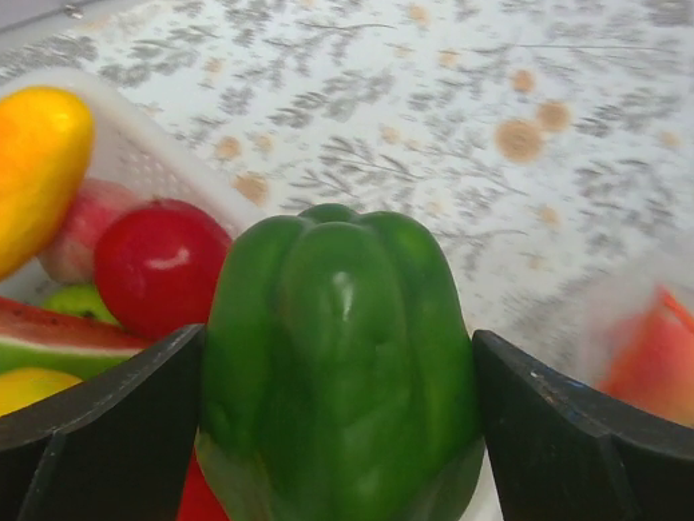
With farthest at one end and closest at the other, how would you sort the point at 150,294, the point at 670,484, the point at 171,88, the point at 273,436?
the point at 171,88 → the point at 150,294 → the point at 273,436 → the point at 670,484

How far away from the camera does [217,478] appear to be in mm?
135

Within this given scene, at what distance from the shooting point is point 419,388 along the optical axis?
12.0cm

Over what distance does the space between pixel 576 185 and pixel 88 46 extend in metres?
0.401

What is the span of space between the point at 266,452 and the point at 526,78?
41.7 centimetres

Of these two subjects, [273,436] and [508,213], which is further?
[508,213]

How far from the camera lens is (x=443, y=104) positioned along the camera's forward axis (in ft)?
1.413

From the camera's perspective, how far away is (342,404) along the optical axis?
0.112 metres

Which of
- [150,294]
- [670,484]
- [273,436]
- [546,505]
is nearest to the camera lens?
[670,484]

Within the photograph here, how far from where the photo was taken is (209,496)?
0.249 metres

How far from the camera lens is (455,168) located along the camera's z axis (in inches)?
16.49

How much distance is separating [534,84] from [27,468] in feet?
1.525

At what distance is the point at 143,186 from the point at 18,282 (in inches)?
3.84

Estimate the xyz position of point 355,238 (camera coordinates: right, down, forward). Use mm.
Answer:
(2, -5, 125)

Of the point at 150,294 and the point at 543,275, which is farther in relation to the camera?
the point at 543,275

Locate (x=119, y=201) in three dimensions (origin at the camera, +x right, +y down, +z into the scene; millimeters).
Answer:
(-135, -35, 311)

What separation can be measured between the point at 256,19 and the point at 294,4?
35 millimetres

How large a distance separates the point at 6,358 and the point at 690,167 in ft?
1.672

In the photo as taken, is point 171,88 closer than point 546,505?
No

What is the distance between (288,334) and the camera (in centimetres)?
12.0

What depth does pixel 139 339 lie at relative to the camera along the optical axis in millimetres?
274

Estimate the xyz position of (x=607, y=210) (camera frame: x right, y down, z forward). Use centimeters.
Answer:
(21.2, -4.1, 42.7)

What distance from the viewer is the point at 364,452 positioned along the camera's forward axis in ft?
0.364
